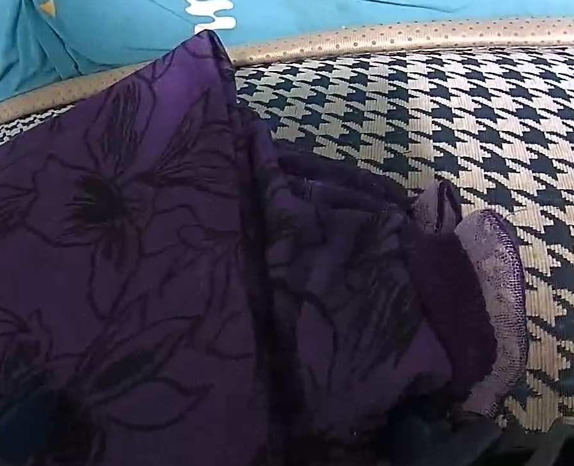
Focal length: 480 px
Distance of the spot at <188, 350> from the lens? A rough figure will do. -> 6 in
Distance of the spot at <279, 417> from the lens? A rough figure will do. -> 5 in
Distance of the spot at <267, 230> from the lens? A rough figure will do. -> 7 in
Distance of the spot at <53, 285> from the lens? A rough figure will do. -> 7 in
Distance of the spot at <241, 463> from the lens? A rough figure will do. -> 5 in
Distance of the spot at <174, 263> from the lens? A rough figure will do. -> 7 in
